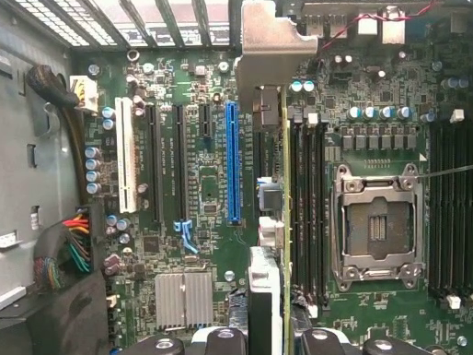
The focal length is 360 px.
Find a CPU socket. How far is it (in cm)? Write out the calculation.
Position in the image: (376, 216)
Edges: (375, 176), (377, 279)
Size in pixels = √((377 − 375)² + (279 − 176)²) = 103 px
Actual size ≈ 8.3 cm
Distance from the camera = focal length × actual size / size in pixels = 360 × 8.3 / 103 = 29.0 cm
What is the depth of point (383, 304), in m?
0.300
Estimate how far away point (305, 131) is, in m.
0.281
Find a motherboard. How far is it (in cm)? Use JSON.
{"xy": [385, 260], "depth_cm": 29.2}
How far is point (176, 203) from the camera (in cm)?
28.7
